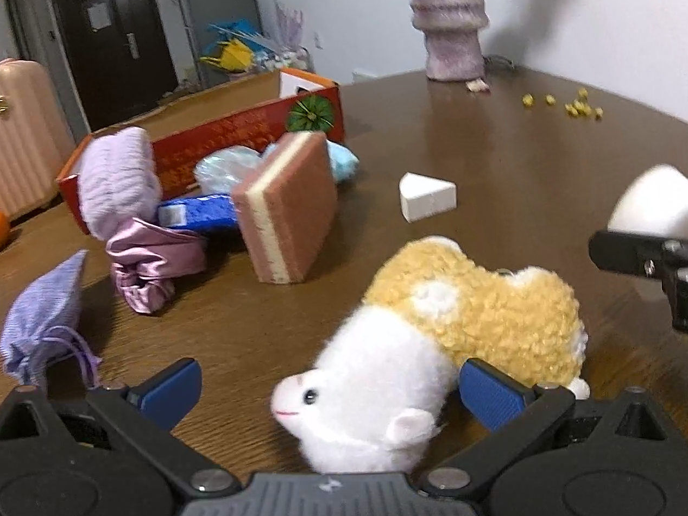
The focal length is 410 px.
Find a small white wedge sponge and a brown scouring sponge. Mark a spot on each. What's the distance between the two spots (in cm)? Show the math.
Small white wedge sponge: pixel (427, 196), depth ≈ 29.6 cm
Brown scouring sponge: pixel (288, 213), depth ≈ 24.0 cm
Offset across the image ≈ 10.0 cm
Depth offset = 29.6 - 24.0 = 5.6 cm
Total distance = √(offset across the image² + depth offset²) = √(10.0² + 5.6²) = 11.5 cm
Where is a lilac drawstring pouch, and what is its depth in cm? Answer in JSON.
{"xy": [46, 316], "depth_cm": 21.7}
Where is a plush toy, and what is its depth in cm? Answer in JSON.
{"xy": [442, 333], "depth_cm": 15.2}
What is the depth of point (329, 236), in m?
0.307
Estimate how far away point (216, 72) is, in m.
2.691
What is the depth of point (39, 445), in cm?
5.7
